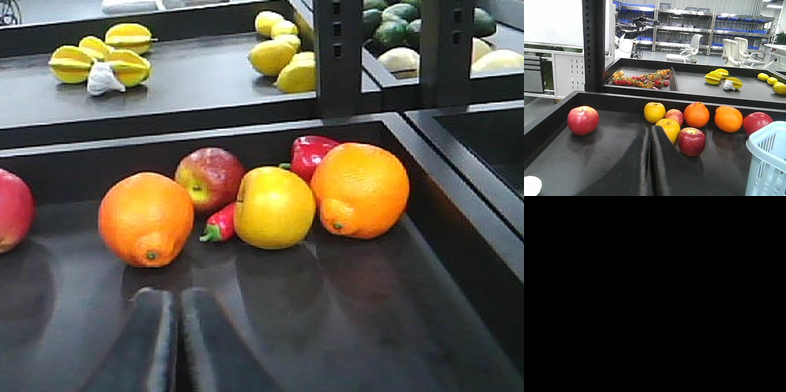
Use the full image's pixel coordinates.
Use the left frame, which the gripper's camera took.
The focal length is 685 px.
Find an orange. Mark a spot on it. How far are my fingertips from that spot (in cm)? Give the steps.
Where the fingertips would meet: pixel (178, 349), depth ≈ 12.0 cm
Orange: pixel (145, 218), depth ≈ 64.3 cm
Forward = object depth - fingertip depth = 64.3 - 12.0 = 52.3 cm
Right of the fingertips ≈ -2.9 cm
Down from the fingertips ≈ 0.7 cm
Distance = sqrt(forward^2 + right^2 + down^2) = sqrt(52.3^2 + (-2.9)^2 + 0.7^2) = 52.4 cm
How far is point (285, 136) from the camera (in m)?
0.80
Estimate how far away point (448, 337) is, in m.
0.54
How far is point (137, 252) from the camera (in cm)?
64.8
